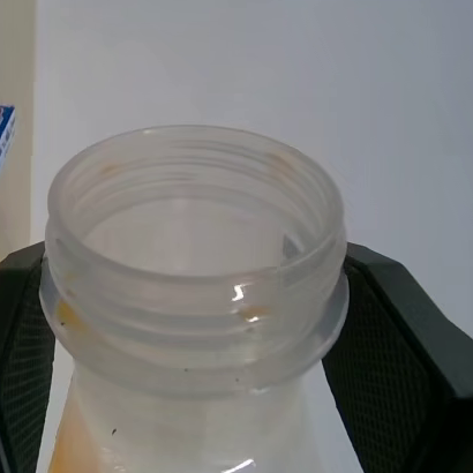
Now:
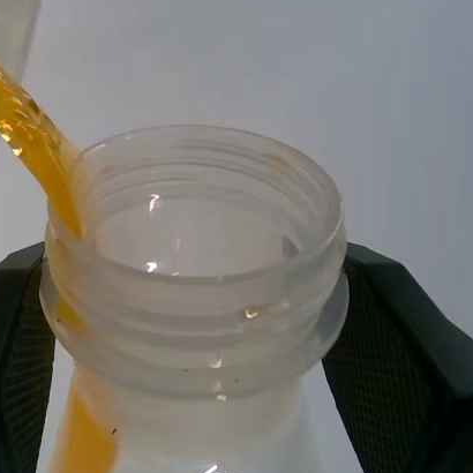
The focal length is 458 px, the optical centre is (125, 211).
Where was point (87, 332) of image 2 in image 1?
moved
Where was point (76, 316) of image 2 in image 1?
moved
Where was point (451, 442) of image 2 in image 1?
on the gripper
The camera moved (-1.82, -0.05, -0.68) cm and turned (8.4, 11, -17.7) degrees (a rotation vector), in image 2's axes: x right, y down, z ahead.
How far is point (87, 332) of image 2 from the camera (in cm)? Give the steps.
Same point in image 1: it moved, so can't triangulate
Depth ≈ 7.2 cm
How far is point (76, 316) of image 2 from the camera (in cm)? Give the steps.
Same point in image 1: it moved, so can't triangulate
Depth ≈ 7.2 cm
